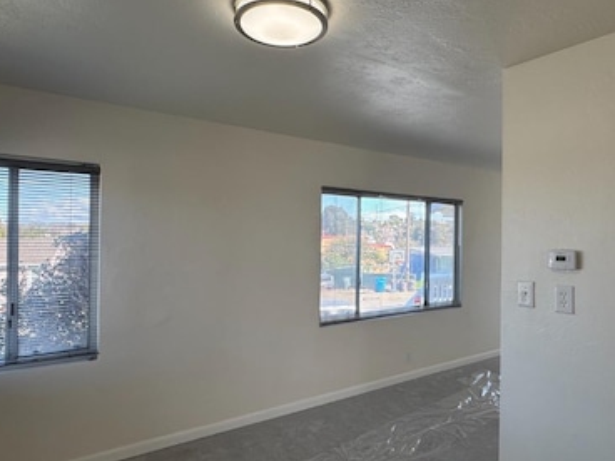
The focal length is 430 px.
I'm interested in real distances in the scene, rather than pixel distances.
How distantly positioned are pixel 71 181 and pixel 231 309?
58.4 inches

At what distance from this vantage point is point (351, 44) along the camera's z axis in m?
1.97

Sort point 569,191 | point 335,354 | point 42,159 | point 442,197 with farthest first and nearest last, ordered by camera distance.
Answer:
point 442,197 → point 335,354 → point 42,159 → point 569,191

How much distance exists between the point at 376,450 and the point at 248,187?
2.24 meters

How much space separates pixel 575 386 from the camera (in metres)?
1.84

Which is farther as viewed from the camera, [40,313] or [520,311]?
[40,313]

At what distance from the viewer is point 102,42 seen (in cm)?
201

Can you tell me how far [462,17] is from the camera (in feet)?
5.55

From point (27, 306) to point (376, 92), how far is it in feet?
8.40

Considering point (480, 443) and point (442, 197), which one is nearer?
point (480, 443)

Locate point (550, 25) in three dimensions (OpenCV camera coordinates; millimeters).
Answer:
(1002, -840, 1731)

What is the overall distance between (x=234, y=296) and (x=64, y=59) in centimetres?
202

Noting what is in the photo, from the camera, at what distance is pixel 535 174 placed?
2035 millimetres

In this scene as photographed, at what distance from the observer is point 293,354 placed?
3839 mm

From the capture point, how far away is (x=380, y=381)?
437 centimetres

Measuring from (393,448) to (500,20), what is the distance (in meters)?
2.81

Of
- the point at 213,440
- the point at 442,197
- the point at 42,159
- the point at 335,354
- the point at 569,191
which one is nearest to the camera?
the point at 569,191

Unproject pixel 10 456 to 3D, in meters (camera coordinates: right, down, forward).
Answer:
(-1.79, 1.38, 2.65)

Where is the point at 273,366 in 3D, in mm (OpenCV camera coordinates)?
(-292, 1188, 3722)

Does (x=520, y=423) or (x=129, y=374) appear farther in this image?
(x=129, y=374)

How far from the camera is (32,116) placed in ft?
8.89

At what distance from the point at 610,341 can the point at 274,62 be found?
2.01 meters

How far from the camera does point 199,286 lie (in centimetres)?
334
